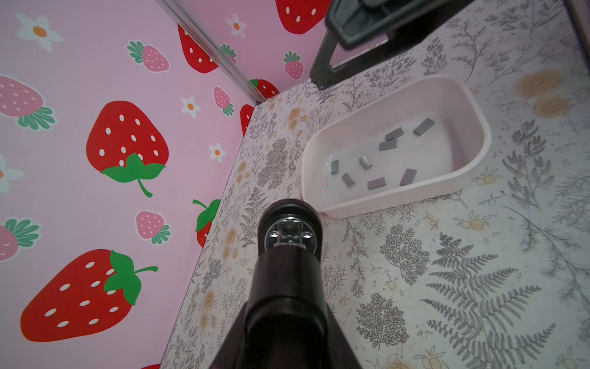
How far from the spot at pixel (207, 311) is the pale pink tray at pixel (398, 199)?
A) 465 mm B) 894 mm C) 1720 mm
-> A) 465 mm
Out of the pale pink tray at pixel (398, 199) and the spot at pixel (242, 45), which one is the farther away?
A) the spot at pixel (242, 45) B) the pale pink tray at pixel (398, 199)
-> A) the spot at pixel (242, 45)
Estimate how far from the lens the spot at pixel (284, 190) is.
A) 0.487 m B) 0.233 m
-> A) 0.487 m
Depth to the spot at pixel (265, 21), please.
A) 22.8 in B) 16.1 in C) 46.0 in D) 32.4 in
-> A) 22.8 in
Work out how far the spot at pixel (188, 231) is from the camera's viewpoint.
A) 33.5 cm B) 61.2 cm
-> B) 61.2 cm
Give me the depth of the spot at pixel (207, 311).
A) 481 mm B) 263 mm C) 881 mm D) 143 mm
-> A) 481 mm
